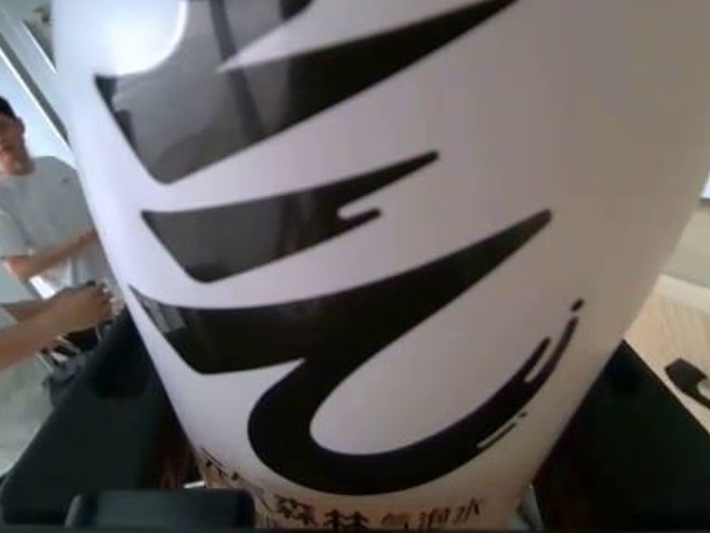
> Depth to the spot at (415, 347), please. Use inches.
It's roughly 2.3 in from the lens.
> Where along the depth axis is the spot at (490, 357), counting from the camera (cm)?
The spot at (490, 357) sits about 6.2 cm away.
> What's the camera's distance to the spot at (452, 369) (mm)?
The camera is 62 mm from the spot at (452, 369).
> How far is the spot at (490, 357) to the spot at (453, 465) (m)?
Around 0.019 m.
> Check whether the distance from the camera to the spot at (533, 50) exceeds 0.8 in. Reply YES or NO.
YES.
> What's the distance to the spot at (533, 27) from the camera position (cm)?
4.5 cm, roughly.
